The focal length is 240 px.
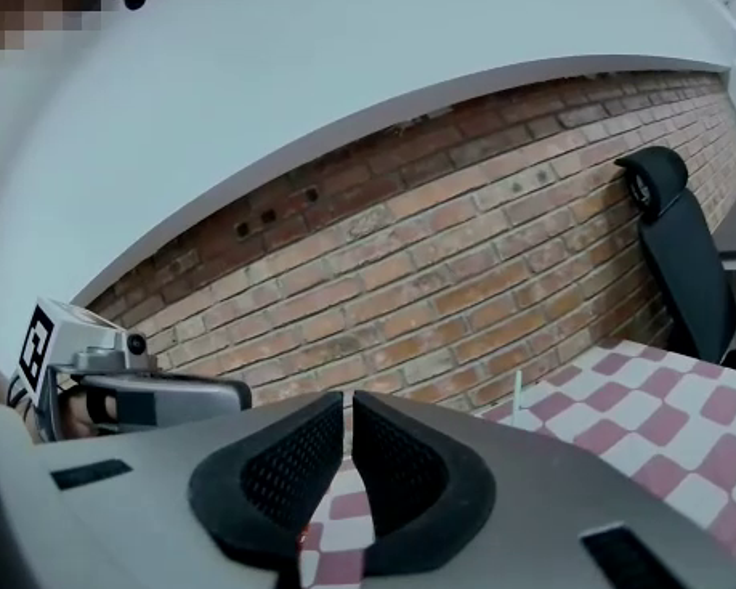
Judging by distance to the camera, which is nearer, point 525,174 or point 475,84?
point 475,84

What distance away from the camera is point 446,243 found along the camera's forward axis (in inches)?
20.46

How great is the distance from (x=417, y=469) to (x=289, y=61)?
634mm

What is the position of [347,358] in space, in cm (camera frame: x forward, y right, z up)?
(55.0, -4.7, -14.8)

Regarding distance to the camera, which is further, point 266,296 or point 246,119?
point 266,296

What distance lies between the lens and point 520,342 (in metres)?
0.524

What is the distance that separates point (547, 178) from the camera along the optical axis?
0.494 metres

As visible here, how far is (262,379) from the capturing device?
56.3cm

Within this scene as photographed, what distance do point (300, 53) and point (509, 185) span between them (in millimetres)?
552

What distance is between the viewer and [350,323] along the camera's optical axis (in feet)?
1.781

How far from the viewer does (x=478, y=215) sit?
51.2 cm

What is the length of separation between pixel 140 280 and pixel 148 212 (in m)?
0.309

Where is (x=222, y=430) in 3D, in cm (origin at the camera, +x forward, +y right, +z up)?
(6.3, -4.4, -4.3)

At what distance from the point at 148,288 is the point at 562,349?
3.786ft

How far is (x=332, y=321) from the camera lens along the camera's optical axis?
54.4cm

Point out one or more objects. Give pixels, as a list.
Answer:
- straw (517, 392)

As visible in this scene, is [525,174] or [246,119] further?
[525,174]

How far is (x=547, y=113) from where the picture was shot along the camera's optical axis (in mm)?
477
